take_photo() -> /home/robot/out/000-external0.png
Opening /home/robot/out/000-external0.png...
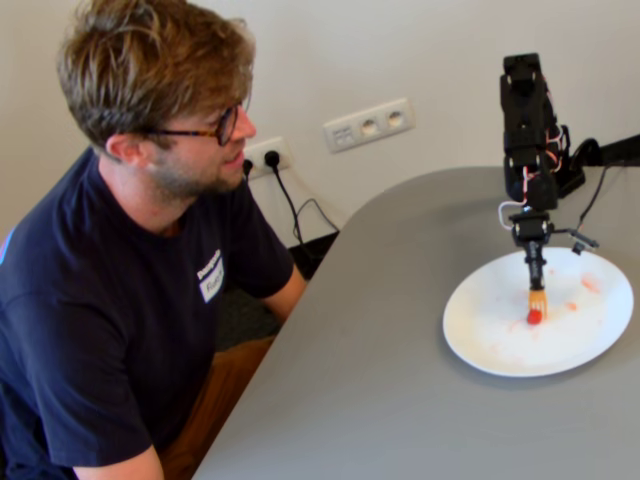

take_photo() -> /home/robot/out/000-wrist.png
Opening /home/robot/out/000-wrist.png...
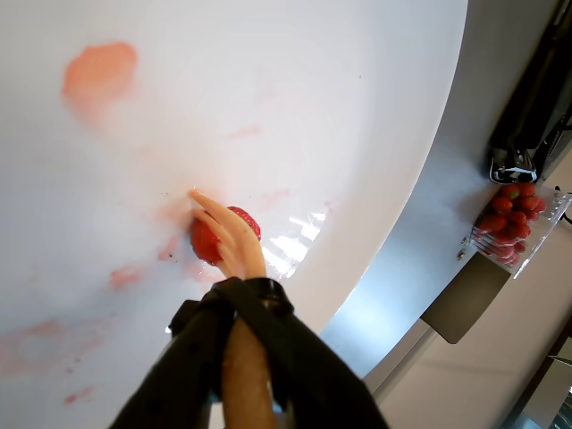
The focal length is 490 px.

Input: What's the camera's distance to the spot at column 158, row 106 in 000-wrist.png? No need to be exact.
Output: approximately 13 cm
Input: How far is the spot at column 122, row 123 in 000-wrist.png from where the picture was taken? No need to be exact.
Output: approximately 13 cm
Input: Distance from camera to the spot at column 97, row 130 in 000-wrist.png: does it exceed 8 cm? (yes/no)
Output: yes
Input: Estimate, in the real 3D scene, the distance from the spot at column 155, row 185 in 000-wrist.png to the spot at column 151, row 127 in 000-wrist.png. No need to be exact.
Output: approximately 2 cm
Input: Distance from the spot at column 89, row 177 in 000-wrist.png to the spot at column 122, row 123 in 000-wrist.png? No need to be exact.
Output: approximately 2 cm
